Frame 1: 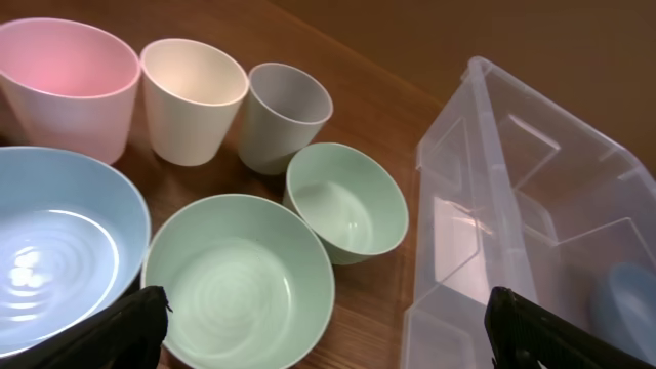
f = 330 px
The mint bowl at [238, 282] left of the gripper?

Yes

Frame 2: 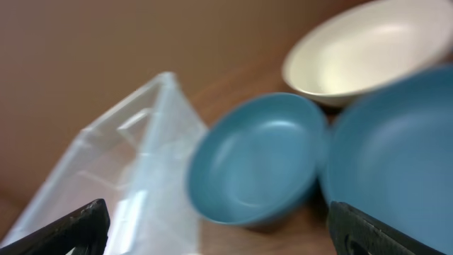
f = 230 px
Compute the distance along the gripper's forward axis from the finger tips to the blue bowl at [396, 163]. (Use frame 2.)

0.122 m

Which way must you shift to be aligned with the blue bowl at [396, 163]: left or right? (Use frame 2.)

Right

